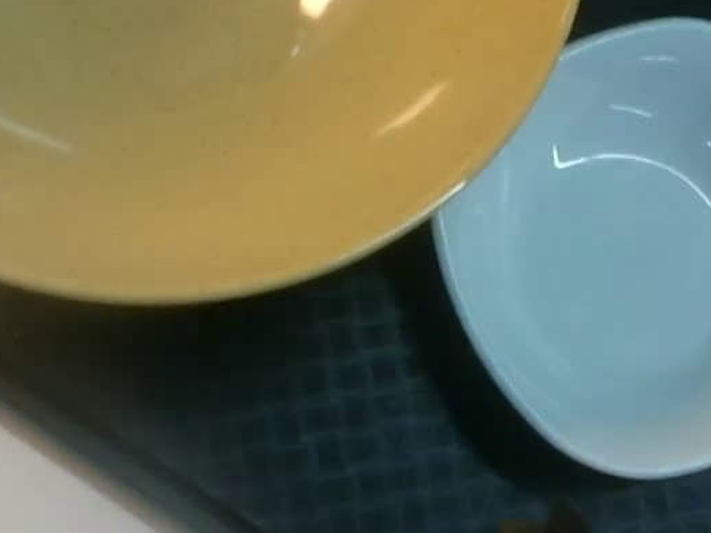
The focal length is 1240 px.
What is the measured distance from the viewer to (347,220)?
1.012 ft

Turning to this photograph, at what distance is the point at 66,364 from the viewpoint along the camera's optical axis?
14.22 inches

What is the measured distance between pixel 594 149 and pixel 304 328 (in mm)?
109

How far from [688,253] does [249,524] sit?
161mm

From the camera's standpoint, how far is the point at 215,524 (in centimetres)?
35.1

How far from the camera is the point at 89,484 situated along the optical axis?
13.98 inches

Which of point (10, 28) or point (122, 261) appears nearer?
point (122, 261)

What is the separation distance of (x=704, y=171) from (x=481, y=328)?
0.10 metres

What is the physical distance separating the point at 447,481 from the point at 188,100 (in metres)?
0.14

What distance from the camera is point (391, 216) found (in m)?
0.30

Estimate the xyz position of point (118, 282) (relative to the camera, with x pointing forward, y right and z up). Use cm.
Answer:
(28.2, -5.3, -0.4)

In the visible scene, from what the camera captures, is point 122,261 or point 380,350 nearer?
point 122,261

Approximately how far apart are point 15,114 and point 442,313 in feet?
0.45

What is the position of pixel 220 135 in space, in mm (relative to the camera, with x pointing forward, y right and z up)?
(360, -39, 38)

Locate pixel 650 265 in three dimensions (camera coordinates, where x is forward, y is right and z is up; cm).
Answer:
(38.9, 9.3, 0.0)

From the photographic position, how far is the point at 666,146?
1.295 feet

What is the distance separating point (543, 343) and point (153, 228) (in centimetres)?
12.9

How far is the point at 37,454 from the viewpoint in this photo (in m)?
0.36

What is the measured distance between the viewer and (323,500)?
0.36m

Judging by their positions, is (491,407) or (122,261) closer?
(122,261)

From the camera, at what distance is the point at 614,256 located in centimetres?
38.8
